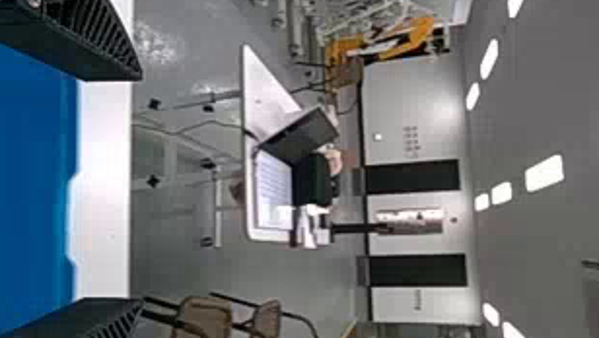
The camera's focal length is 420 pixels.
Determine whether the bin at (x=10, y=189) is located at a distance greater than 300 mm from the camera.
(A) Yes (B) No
A
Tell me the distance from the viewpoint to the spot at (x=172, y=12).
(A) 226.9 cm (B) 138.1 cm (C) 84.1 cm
A
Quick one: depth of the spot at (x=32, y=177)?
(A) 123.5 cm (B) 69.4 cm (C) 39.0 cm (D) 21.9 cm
C
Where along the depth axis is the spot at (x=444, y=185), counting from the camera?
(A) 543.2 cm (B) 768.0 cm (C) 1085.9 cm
B
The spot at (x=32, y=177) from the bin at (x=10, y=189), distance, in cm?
2.4 cm
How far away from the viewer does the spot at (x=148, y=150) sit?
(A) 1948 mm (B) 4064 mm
A
